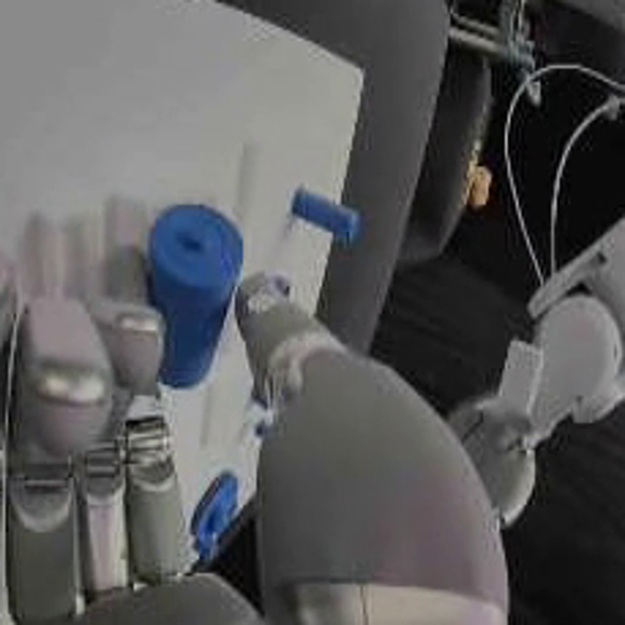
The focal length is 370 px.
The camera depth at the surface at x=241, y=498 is 39 cm.
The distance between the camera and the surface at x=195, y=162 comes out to 15 cm.
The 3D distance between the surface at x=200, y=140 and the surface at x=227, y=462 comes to 23 cm.
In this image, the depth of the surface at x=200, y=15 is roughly 13 cm.
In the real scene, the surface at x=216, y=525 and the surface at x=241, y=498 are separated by 8 cm, point to point.
